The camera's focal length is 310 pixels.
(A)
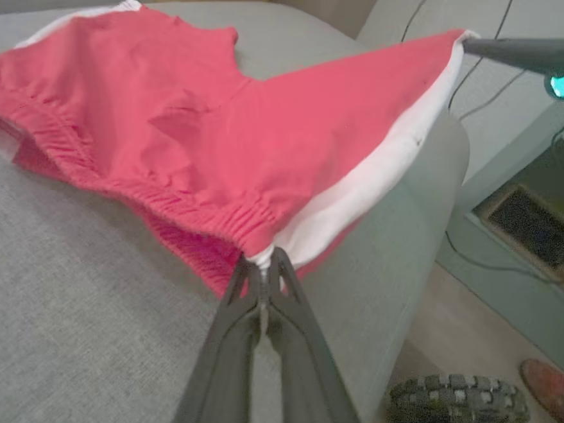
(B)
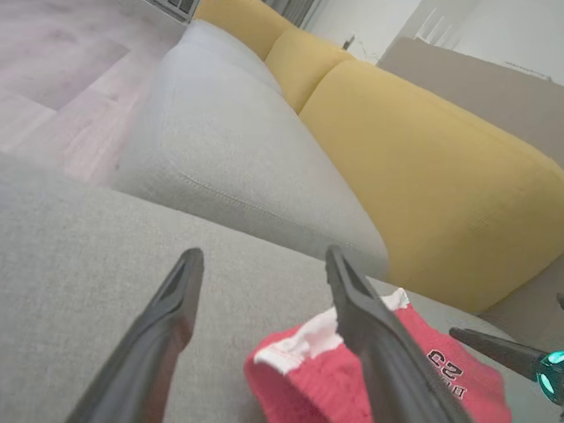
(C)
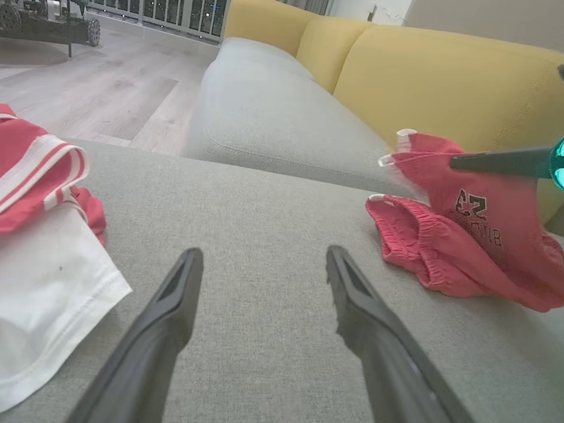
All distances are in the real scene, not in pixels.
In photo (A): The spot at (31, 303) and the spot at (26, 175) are 8.4 cm apart.
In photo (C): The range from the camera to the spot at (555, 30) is 93.7 cm.
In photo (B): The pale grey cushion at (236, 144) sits 60.2 cm from the camera.
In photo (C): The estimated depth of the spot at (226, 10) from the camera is 351.3 cm.
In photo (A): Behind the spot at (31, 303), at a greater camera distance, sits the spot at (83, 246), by 2.7 cm.
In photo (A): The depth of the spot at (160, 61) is 29.0 cm.
